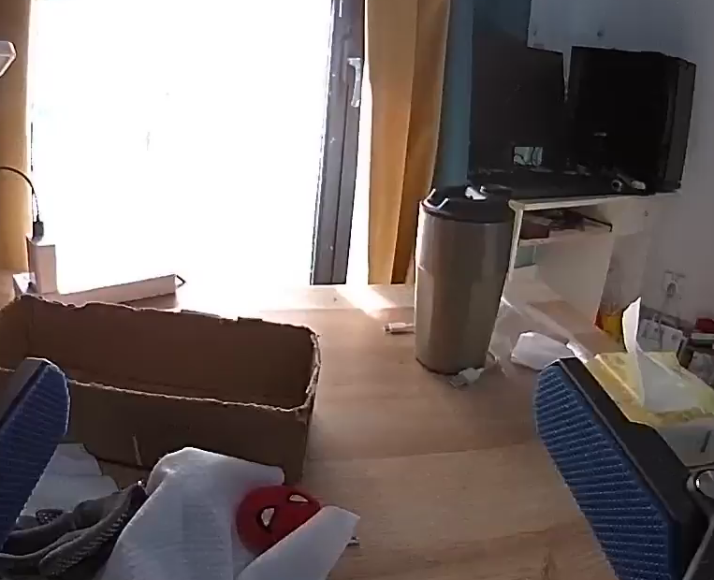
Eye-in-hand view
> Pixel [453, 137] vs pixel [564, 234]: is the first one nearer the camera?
Yes.
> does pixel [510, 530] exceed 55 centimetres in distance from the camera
No.
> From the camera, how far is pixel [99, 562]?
Around 26.6 centimetres.
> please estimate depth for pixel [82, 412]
34.7 centimetres, roughly.
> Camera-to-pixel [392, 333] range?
It's roughly 62.4 centimetres from the lens.
